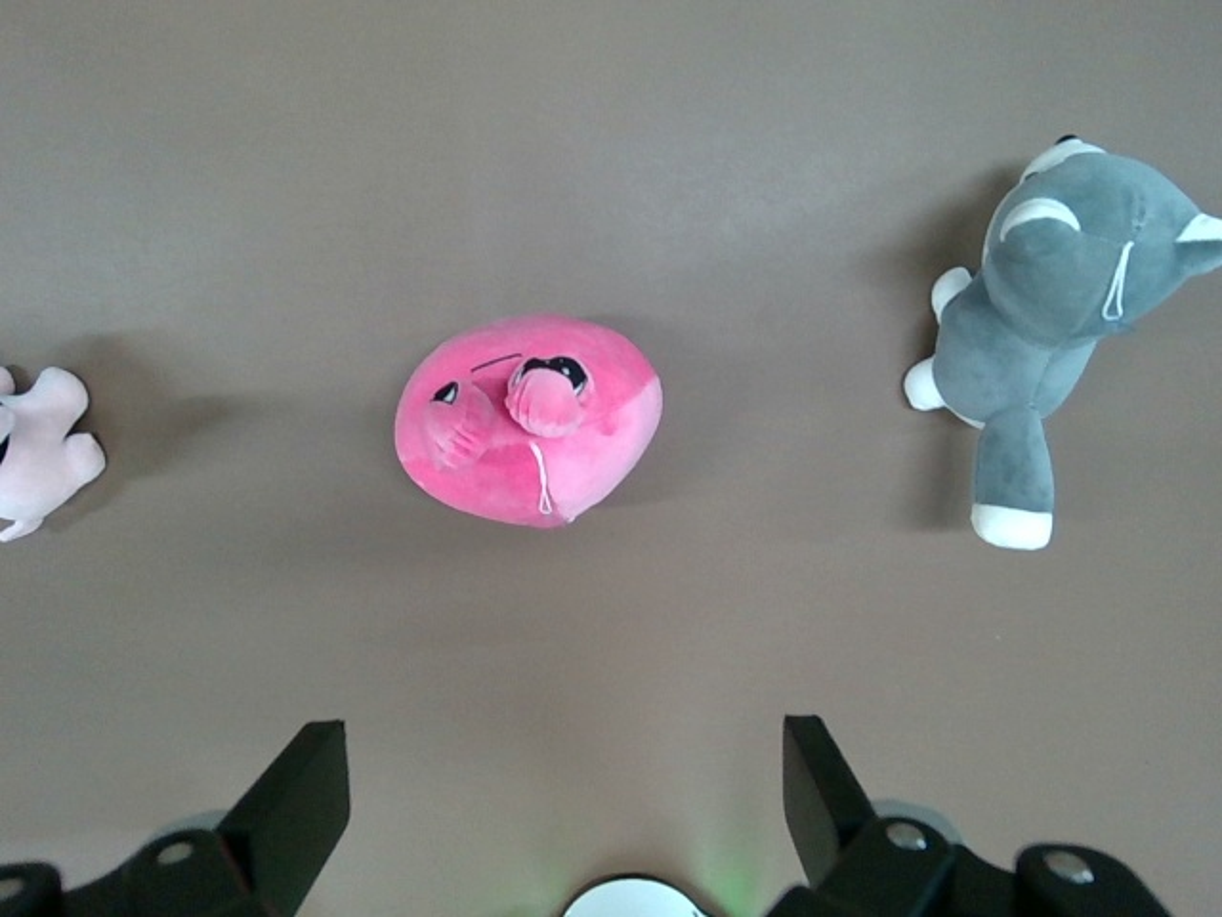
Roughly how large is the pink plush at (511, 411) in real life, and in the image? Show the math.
Physical span ≈ 16.5 cm
Opposite edges: (409, 381), (642, 451)
Apparent span = sqrt((642 - 409)^2 + (451 - 381)^2) = 243 px
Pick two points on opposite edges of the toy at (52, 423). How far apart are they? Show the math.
Physical span ≈ 11.4 cm
Opposite edges: (52, 367), (52, 511)
Apparent span = 511 - 367 = 144 px
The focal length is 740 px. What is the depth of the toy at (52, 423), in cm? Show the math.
Distance from the camera = focal length * physical span / apparent span = 740 * 11.4 / 144 = 58.6 cm
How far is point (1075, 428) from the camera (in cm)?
60.5
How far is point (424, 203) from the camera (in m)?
0.569
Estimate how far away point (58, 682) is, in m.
0.671
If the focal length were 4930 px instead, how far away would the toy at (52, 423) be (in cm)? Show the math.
Distance from the camera = focal length * physical span / apparent span = 4930 * 11.4 / 144 = 390.3 cm
